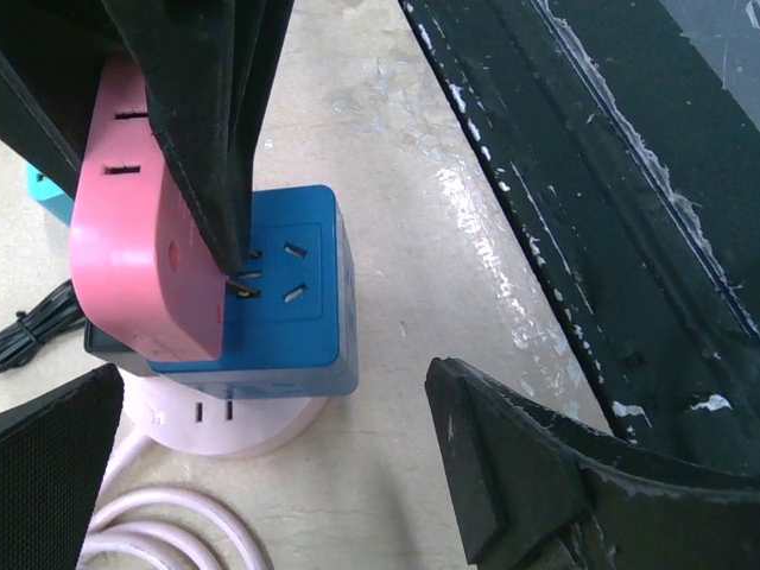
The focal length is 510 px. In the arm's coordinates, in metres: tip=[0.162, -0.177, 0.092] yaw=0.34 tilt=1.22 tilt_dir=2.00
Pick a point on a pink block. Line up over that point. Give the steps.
Pink block: at (146, 276)
Where the gripper would land: (283, 373)
Gap right in the image ≈ -0.007 m
Gap up in the image ≈ 0.005 m
Image right, in the arm's axes = (cos(yaw), sin(yaw)) = (cos(0.34), sin(0.34)) = (0.943, 0.333)
Image up, in the arm's axes = (-sin(yaw), cos(yaw)) = (-0.333, 0.943)
Move = gap right × image right + gap up × image up = -0.007 × (0.943, 0.333) + 0.005 × (-0.333, 0.943) = (-0.008, 0.002) m
Goal = tip + move = (0.162, -0.177) + (-0.008, 0.002) = (0.154, -0.175) m
Distance to move = √((-0.008)² + 0.002²) = 0.008 m
Lined up to begin with (within 0.02 m)? 0.008 < 0.02, so yes
